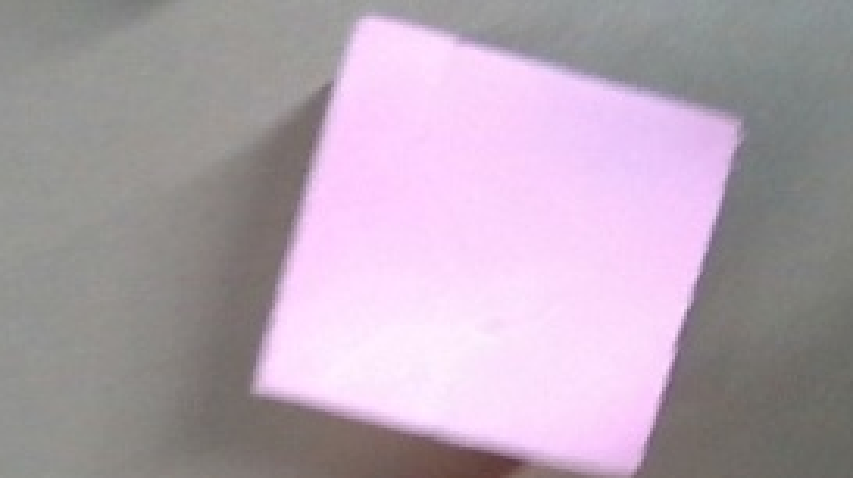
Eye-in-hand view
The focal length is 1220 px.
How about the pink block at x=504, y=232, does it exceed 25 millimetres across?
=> yes
